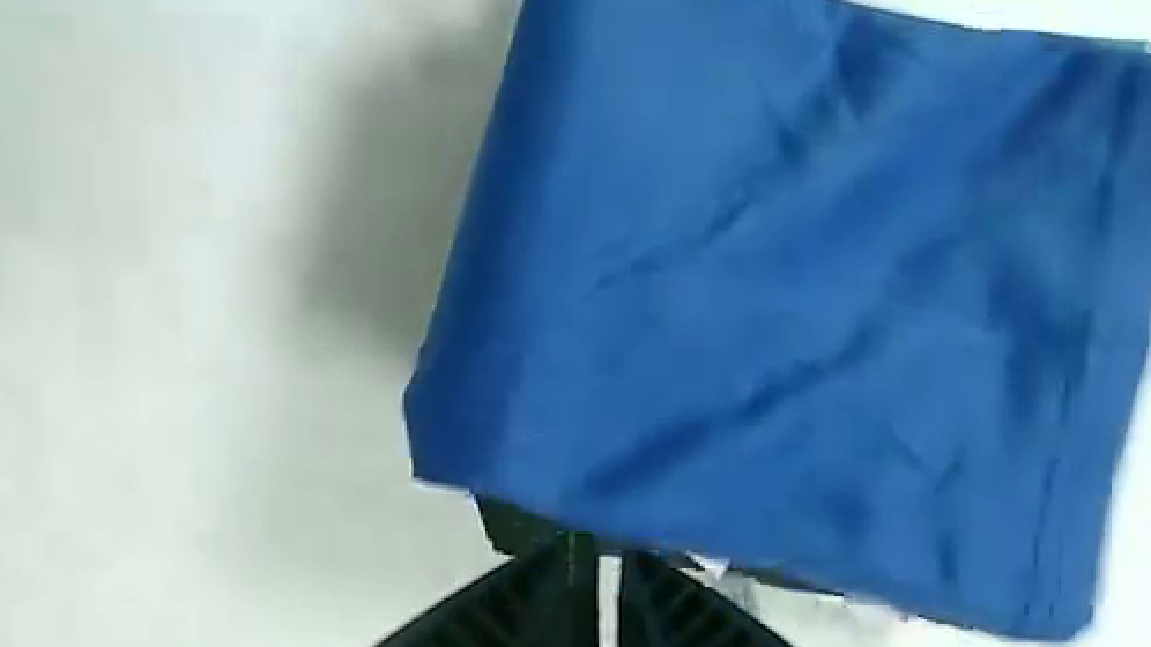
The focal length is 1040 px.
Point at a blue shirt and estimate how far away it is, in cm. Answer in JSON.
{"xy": [817, 329], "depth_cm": 25.8}
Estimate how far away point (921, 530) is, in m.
0.262
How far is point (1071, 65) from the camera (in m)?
0.271
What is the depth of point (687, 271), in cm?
24.9
